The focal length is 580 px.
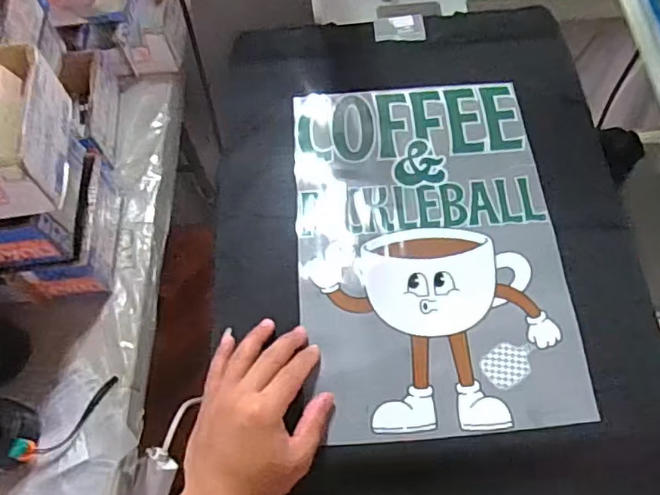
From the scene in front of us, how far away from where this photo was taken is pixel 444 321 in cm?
51.8

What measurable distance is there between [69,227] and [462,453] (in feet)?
1.554

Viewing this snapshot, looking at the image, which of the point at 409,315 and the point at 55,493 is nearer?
the point at 409,315

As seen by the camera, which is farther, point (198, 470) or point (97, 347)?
point (97, 347)

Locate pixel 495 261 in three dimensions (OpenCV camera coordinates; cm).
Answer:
(15.7, 1.3, 54.2)

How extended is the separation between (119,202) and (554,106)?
554mm

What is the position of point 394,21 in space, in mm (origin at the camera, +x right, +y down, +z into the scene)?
(82, -284, 721)

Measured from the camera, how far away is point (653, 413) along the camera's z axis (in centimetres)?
47.0

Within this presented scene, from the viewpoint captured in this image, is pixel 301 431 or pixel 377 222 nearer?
pixel 301 431

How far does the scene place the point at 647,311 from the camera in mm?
505

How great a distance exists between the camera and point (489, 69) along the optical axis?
0.664 m

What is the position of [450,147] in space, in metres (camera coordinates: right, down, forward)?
(0.129, -0.106, 0.608)

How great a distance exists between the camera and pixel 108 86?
0.815 meters

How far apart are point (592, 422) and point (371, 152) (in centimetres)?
33.5

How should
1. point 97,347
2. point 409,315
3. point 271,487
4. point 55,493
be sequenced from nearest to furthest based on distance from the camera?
1. point 271,487
2. point 409,315
3. point 55,493
4. point 97,347

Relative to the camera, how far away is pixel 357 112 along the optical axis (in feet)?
2.098

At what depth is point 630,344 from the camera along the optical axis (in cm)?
49.1

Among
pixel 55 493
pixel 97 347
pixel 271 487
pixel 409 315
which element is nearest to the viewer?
pixel 271 487

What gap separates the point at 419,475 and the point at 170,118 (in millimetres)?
608

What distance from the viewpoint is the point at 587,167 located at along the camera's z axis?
0.575 metres

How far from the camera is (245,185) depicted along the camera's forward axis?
0.611 meters

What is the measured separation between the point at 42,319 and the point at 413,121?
493 mm

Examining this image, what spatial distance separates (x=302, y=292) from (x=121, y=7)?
530 mm
